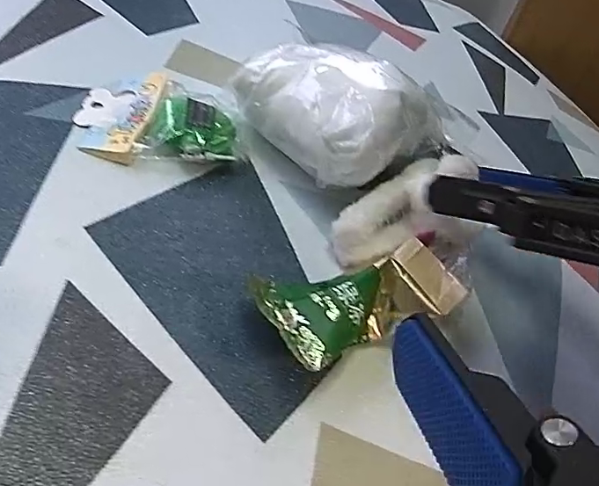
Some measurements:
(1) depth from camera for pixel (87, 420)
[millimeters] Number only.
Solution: 182
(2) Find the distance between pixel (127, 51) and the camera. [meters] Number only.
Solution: 0.348
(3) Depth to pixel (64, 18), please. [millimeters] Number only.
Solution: 351
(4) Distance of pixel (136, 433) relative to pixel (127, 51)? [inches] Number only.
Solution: 10.6
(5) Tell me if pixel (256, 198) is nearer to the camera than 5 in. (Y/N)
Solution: N.
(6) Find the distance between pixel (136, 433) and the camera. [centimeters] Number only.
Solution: 18.7
